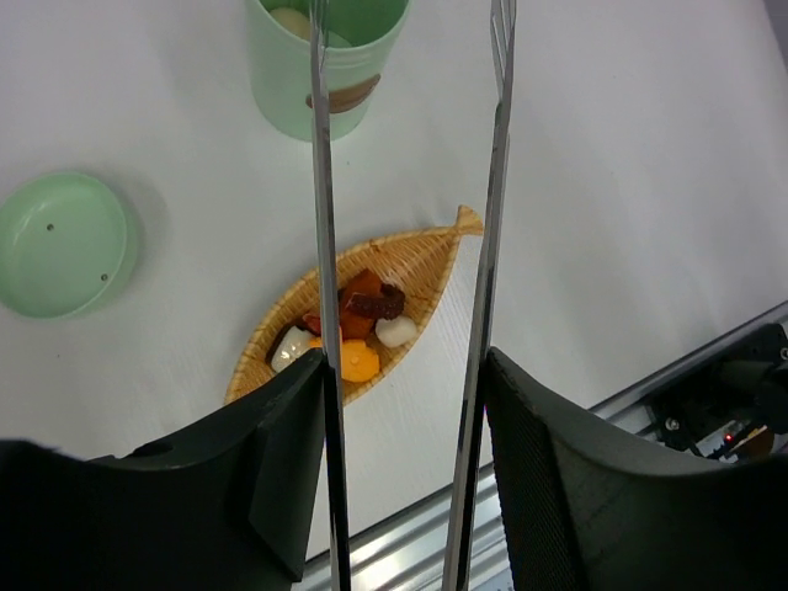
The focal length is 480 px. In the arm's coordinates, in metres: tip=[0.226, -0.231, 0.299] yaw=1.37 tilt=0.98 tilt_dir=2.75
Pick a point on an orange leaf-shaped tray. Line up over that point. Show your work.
Orange leaf-shaped tray: at (414, 261)
Spot straight below the gripper: (318, 344)
Offset right in the image ≈ 0.081 m
Offset up in the image ≈ 0.073 m
Image right, in the arm's axes = (cos(yaw), sin(yaw)) = (cos(1.37), sin(1.37)) = (0.199, 0.980)
Image up, in the arm's axes = (-sin(yaw), cos(yaw)) = (-0.980, 0.199)
Move = offset right × image right + offset up × image up = 0.081 × (0.199, 0.980) + 0.073 × (-0.980, 0.199) = (-0.055, 0.094) m
New position = tip + move = (0.226, -0.231) + (-0.055, 0.094) = (0.171, -0.137) m
Distance to move = √((-0.055)² + 0.094²) = 0.109 m
Lined up already (within 0.02 m)? 0.109 ≥ 0.02, so no
